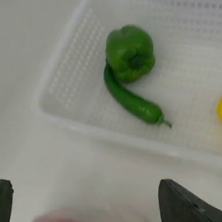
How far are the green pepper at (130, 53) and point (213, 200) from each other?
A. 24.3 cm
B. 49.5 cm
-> A
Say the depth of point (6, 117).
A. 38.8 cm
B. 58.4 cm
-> B
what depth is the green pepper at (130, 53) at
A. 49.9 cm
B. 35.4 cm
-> A
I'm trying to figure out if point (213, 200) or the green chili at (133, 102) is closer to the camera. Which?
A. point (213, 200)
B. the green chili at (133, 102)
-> A
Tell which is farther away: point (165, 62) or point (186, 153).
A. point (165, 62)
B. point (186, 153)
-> A
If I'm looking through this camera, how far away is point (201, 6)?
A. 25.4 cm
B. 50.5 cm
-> B
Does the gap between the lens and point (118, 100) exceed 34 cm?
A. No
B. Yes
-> B
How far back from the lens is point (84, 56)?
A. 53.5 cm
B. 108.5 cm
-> A
